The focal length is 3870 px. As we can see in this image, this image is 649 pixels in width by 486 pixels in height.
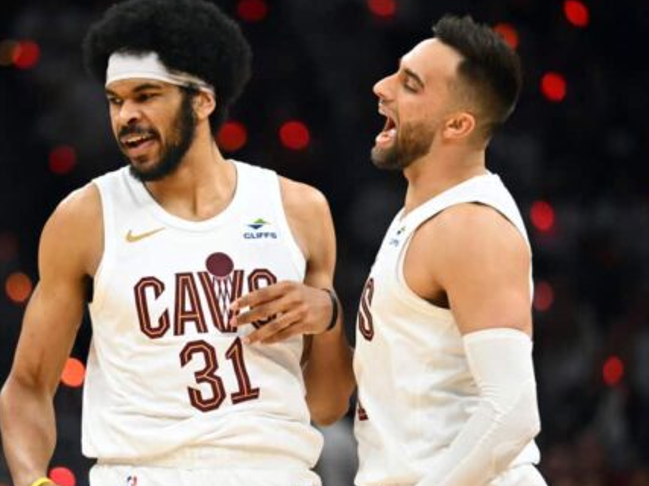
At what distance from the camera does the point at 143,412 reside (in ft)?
32.2

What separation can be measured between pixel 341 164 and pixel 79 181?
65.4 inches

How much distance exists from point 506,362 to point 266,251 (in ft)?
5.25

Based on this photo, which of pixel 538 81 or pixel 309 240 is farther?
pixel 538 81

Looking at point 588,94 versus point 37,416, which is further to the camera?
point 588,94

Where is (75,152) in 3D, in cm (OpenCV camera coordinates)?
(-140, -51, 2165)

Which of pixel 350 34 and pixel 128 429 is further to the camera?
pixel 350 34

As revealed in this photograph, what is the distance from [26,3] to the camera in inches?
908

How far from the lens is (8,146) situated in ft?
74.0

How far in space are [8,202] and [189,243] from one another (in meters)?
12.2

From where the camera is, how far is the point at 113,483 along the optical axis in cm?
981

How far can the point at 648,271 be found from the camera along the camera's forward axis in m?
21.2

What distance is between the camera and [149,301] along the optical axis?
9.91 m

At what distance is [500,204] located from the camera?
9078 mm

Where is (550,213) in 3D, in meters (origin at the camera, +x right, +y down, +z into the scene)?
(1.21, -0.16, 20.74)

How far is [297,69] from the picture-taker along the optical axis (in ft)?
74.1

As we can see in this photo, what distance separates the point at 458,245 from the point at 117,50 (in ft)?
5.18

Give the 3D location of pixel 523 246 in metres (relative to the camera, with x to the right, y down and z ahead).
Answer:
(0.46, 0.01, 8.95)

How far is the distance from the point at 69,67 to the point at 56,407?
318 cm

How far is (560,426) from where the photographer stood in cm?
1931

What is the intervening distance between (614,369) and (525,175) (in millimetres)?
2201
